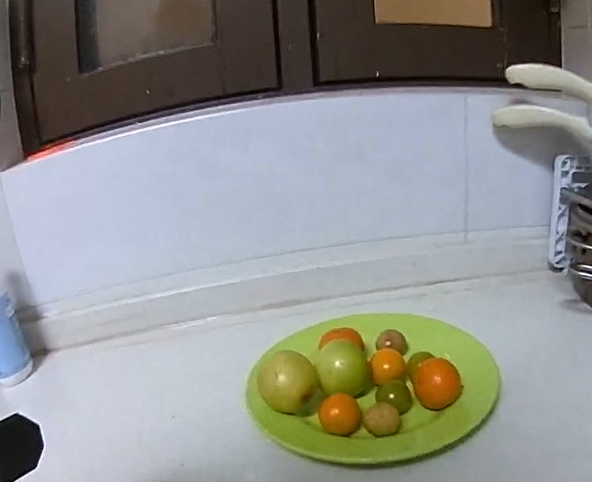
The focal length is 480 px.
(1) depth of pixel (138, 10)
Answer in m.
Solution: About 0.577 m.
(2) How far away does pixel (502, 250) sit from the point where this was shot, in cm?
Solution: Pixel (502, 250) sits about 60.4 cm away.
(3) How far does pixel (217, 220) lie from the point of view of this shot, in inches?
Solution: Depth: 22.9 in.
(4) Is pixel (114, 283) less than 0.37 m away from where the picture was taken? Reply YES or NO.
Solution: NO
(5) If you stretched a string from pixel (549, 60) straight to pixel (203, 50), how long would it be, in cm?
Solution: Around 47.8 cm.
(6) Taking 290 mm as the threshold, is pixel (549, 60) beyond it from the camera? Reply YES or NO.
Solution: YES
